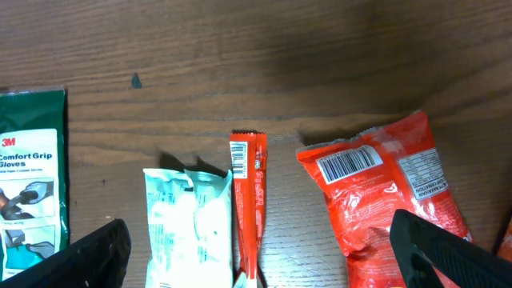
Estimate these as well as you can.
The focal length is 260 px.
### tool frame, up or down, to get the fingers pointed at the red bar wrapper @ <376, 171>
Shift down.

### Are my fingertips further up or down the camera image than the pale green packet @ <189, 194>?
In the camera image, the fingertips appear further down.

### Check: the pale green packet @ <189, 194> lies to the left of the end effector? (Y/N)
Y

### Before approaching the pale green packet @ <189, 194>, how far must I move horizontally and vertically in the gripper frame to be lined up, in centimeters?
Move 5.5 centimeters left and 5.9 centimeters down.

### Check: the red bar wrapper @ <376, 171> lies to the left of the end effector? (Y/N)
N

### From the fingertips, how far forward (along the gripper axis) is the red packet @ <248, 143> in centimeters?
13.8 centimeters.

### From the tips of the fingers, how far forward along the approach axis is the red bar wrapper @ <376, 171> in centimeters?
Approximately 9.2 centimeters.

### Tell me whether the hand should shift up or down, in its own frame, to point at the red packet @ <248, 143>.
Shift down.

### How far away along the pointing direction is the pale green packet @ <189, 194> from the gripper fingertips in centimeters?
10.8 centimeters in the pointing direction.

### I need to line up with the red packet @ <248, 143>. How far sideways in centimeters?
Best guess: 0.6 centimeters left.

